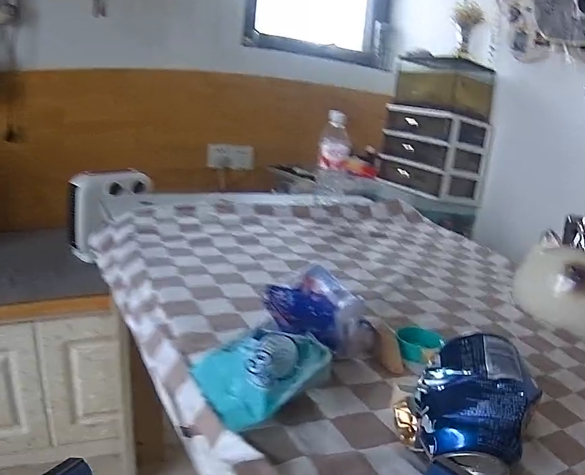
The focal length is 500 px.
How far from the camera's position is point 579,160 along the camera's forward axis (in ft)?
4.196

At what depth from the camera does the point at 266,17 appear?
1.773 m

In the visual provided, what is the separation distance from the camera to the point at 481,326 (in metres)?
0.550

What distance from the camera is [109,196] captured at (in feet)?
4.047

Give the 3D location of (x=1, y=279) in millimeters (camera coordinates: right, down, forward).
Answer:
(-714, 75, 1091)

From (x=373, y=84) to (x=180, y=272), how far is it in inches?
63.04

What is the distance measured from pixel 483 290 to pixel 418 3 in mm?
1570

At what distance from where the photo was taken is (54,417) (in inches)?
44.39

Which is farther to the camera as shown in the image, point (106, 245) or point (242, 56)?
point (242, 56)

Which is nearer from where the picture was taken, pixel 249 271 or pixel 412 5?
pixel 249 271

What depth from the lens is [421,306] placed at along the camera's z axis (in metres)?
0.586

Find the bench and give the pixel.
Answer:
(327, 259)

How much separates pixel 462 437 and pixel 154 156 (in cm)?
154.5

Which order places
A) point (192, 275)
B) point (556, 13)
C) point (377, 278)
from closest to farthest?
point (192, 275) < point (377, 278) < point (556, 13)

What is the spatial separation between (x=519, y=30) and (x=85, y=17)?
136.8 cm

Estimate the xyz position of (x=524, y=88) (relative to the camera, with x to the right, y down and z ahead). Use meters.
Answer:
(0.731, -0.507, 1.437)

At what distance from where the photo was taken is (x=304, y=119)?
186.1cm

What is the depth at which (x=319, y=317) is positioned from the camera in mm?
432
